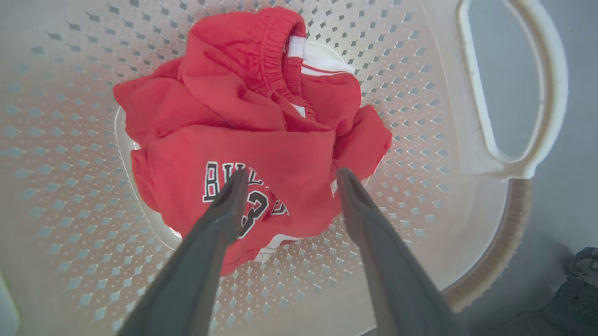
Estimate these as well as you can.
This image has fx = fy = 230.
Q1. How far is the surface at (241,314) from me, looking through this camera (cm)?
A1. Depth: 16.2cm.

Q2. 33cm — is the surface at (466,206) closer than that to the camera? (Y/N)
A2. Y

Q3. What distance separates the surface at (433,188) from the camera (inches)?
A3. 7.6in, roughly.

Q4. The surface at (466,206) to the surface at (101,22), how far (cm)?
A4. Roughly 27.4cm in a straight line.

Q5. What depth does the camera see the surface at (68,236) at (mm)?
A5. About 146mm from the camera.

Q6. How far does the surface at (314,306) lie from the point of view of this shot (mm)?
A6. The depth is 157mm.

